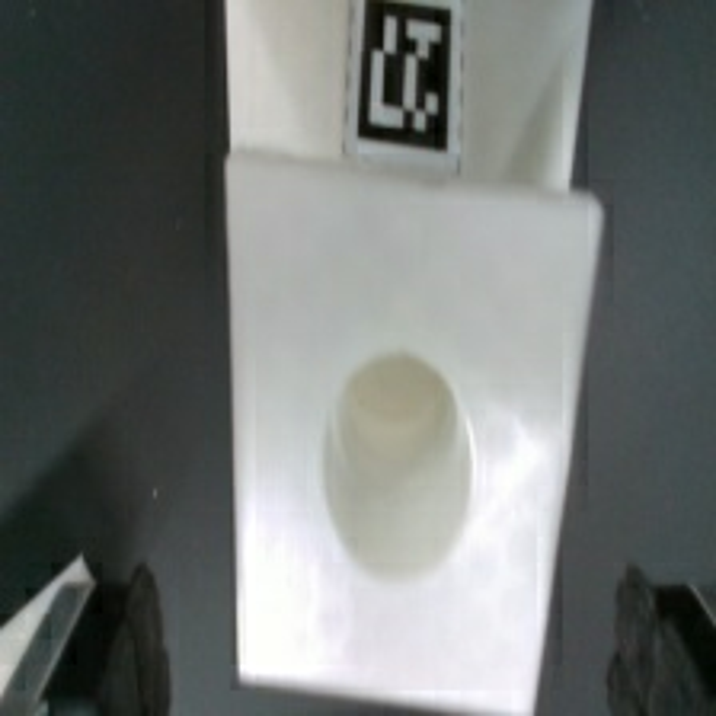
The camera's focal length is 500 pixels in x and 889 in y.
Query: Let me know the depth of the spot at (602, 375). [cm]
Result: 15.5 cm.
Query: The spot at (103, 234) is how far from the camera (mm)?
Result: 152 mm.
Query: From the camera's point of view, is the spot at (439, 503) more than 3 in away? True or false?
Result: True.
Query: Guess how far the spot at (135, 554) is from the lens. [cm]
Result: 17.9 cm.
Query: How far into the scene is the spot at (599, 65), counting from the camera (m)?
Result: 0.134 m.
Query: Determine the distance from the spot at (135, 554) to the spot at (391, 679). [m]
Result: 0.119 m.
